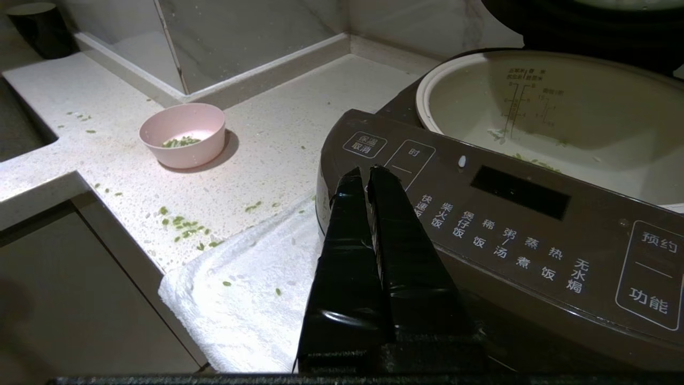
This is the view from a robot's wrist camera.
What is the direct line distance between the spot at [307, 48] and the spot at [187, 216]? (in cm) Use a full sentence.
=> Measured in 3D, the distance from the spot at [307, 48] to the spot at [187, 216] is 45.8 centimeters.
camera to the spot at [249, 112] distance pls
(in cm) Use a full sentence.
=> The spot at [249, 112] is at a depth of 61.3 centimeters.
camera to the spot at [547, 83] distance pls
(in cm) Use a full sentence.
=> The distance between the camera and the spot at [547, 83] comes out to 36.9 centimeters.
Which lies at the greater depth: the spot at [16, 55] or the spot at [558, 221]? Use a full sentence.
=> Of the pair the spot at [16, 55] and the spot at [558, 221], the one farther out is the spot at [16, 55].
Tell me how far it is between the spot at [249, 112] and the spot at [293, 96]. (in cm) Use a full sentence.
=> From the spot at [249, 112] to the spot at [293, 96] it is 9.2 centimeters.
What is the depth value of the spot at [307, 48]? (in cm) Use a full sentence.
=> The spot at [307, 48] is at a depth of 71.8 centimeters.
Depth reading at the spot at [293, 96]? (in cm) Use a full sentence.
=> The distance between the lens and the spot at [293, 96] is 65.2 centimeters.
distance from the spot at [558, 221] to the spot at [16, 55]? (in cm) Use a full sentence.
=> Measured in 3D, the distance from the spot at [558, 221] to the spot at [16, 55] is 112.8 centimeters.
